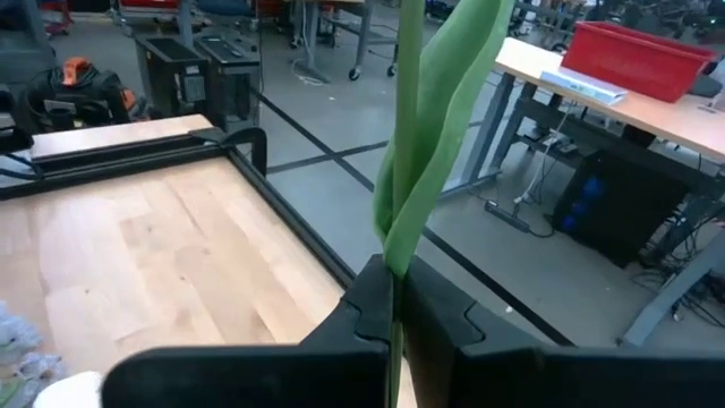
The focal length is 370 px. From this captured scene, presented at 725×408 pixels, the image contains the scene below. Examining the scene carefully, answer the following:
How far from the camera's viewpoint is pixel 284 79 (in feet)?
11.15

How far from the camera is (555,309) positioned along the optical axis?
67.18 inches

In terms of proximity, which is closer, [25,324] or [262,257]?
[25,324]

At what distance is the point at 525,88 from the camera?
7.896ft

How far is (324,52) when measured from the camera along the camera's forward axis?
13.931 feet

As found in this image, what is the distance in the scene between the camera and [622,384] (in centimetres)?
3.6

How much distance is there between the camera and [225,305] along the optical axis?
444 mm

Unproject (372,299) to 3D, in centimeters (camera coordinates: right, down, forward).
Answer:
(0.2, 1.9, 7.5)

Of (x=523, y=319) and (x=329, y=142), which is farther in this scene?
(x=329, y=142)

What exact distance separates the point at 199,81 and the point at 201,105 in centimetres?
15.0

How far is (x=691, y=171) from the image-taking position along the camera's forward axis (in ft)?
6.15

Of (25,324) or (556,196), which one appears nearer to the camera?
(25,324)

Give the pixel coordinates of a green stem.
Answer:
(399,136)

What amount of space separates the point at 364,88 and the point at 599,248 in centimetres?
241.6

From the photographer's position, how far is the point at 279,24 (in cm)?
449.3

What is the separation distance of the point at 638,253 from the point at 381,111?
2112mm

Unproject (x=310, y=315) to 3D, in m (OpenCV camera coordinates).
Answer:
(-0.066, 0.136, 0.456)

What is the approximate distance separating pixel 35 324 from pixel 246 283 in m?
0.22
